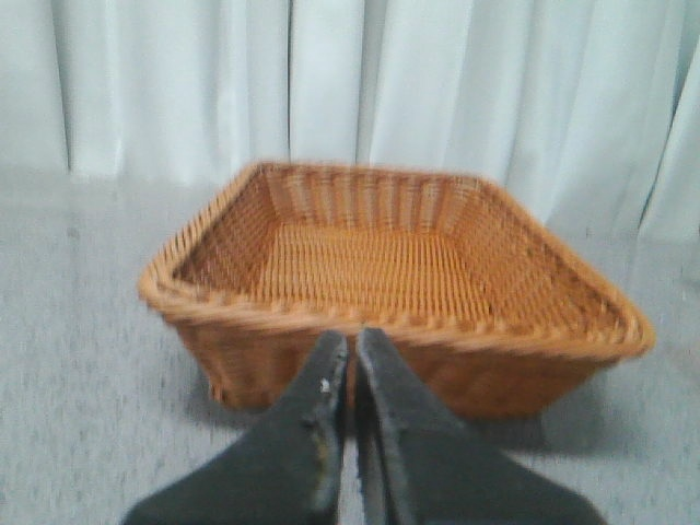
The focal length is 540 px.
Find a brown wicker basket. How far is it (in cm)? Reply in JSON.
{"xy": [302, 251], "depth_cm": 46.7}
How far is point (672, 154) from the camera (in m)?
0.62
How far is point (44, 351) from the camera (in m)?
0.31
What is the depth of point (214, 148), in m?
0.67
